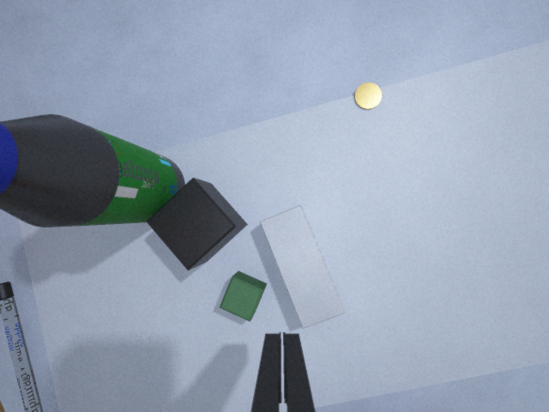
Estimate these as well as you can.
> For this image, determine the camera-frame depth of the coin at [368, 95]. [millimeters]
225 mm
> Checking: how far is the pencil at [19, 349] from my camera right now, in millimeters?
243 mm
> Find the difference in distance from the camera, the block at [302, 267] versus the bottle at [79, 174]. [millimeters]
72 mm
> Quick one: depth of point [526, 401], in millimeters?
214 mm
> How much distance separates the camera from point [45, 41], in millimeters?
256 mm
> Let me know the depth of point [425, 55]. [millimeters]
226 mm
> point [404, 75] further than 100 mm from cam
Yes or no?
Yes
